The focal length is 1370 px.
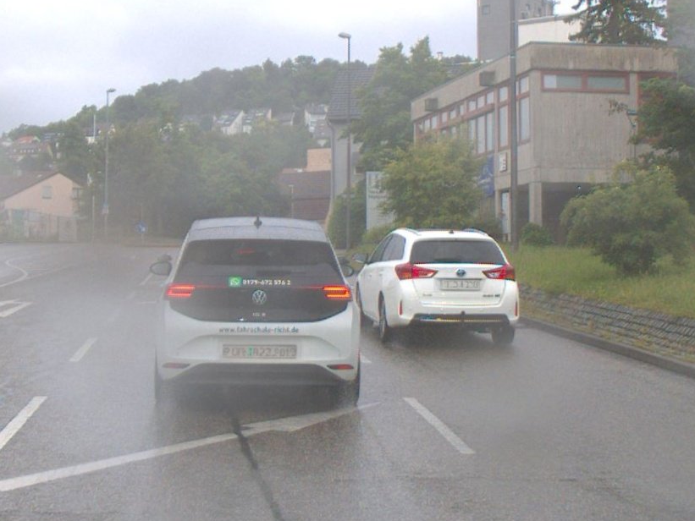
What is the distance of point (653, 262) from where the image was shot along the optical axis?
22.8 metres

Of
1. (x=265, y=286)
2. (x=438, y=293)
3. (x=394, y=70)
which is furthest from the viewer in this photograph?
(x=394, y=70)

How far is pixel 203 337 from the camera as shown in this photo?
424 inches

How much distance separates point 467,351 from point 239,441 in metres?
6.84

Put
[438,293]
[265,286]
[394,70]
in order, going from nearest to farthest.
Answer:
[265,286], [438,293], [394,70]

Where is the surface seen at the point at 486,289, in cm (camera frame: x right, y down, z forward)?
(169, 34, 1698)

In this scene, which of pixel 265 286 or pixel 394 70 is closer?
pixel 265 286

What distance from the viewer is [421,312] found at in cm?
1689

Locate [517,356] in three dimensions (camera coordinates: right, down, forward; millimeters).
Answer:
(1974, 1072, 16189)

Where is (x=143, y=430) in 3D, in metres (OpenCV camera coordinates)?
(-1.55, 1.24, 10.33)

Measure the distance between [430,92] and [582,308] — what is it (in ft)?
140

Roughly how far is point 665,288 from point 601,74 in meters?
33.7

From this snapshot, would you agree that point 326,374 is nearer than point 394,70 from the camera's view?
Yes

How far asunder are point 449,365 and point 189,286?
6.63m

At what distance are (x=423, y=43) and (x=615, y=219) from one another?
48218mm

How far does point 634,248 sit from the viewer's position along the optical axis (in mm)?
22790

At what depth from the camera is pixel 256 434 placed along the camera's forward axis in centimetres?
1060

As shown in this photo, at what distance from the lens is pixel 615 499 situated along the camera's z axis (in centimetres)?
787

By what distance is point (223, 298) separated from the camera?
10.8 meters

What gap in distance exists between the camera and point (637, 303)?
1916cm

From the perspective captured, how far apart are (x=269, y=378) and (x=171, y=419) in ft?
2.81

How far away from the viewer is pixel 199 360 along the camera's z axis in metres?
10.8
